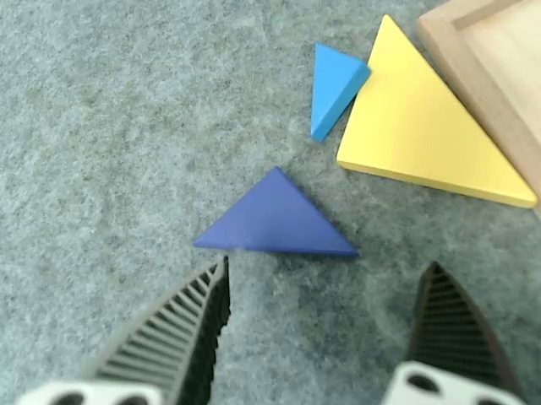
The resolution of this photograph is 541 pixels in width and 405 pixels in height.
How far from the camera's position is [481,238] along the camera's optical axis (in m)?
0.135

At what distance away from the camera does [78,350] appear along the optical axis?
0.174 metres

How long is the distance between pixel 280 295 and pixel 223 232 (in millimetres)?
34

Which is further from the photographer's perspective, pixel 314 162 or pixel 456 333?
pixel 314 162

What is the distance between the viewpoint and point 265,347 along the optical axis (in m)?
0.147

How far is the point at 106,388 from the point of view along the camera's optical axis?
2.85 inches

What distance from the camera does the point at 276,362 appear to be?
5.69 inches

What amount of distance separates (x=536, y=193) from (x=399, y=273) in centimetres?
5.2

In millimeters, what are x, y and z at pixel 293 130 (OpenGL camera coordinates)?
(10, 34, -168)

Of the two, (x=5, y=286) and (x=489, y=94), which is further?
(x=5, y=286)

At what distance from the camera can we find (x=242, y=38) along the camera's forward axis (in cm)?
19.0

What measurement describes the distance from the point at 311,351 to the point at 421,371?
2.85 inches

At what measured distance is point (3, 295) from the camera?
195 mm

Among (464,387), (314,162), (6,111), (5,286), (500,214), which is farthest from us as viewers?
(6,111)

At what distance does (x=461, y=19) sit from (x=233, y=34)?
104mm

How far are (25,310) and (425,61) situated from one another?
215mm

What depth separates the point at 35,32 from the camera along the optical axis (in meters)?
0.251

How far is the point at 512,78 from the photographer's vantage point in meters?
0.143

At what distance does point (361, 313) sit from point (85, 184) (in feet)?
0.490

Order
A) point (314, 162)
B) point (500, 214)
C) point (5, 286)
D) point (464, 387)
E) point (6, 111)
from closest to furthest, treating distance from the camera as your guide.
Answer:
point (464, 387), point (500, 214), point (314, 162), point (5, 286), point (6, 111)

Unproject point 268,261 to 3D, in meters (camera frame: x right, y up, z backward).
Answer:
(-0.001, -0.023, -0.155)

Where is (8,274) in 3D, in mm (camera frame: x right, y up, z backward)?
(-136, -35, -198)

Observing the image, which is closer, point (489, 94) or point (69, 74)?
point (489, 94)
